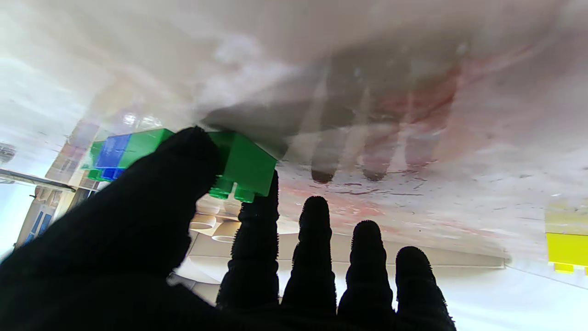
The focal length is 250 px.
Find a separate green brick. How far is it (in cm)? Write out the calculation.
Pixel: (250, 164)
Endpoints: (242, 135), (242, 201)
Size in pixels = 201 − 135 = 66 px
Physical size ≈ 2.9 cm
Distance from the camera = focal length × physical size / size in pixels = 250 × 2.9 / 66 = 11.0 cm
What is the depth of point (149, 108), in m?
0.098
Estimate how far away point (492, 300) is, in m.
0.363
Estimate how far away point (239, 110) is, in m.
0.086
